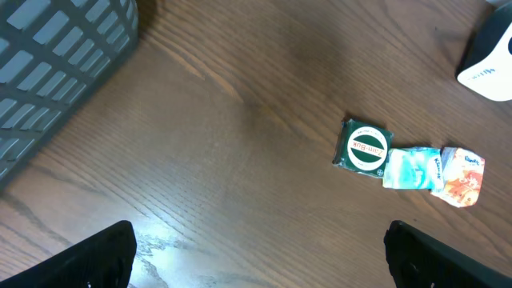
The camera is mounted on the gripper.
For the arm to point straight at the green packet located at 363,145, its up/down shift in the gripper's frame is 7.4 cm down.
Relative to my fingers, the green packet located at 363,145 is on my right.
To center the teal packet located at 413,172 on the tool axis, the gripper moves 20.0 cm right and 10.6 cm down.
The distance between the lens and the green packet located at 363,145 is 33.0 cm.
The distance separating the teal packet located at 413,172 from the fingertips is 31.0 cm.
